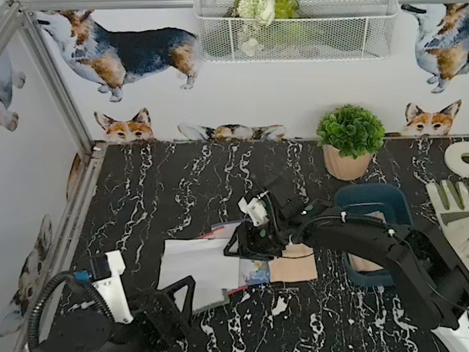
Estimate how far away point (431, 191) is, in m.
1.12
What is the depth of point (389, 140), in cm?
124.9
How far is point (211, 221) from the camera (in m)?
1.08
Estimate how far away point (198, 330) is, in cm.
90.9
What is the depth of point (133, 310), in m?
0.58
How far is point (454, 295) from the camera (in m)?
0.65
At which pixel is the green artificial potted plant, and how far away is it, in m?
(356, 132), 1.016 m
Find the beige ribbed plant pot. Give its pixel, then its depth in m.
(343, 168), 1.103 m
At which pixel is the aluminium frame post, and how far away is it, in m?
(71, 114), 1.154 m
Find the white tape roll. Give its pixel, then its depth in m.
(452, 159), 1.194 m
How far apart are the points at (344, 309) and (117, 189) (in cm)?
63.0
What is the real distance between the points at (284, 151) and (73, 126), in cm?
55.1
